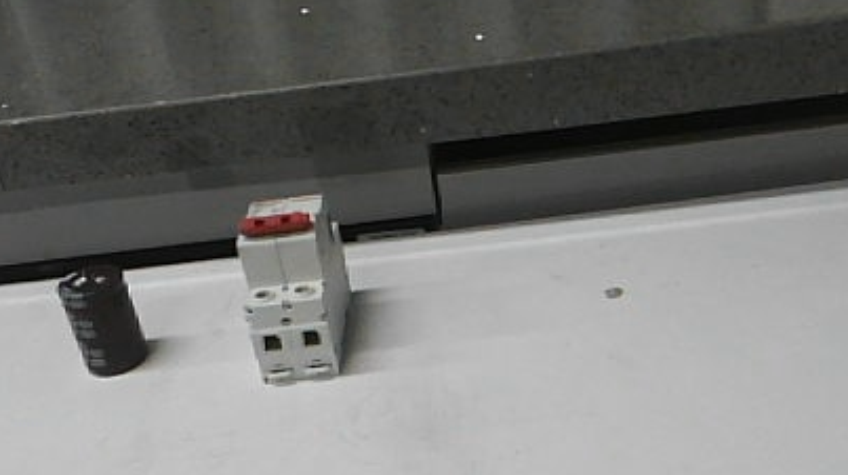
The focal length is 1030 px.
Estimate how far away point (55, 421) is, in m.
0.471
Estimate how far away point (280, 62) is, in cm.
57.2
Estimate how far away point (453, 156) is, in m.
0.585
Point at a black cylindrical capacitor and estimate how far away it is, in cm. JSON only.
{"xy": [95, 295], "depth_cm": 47.8}
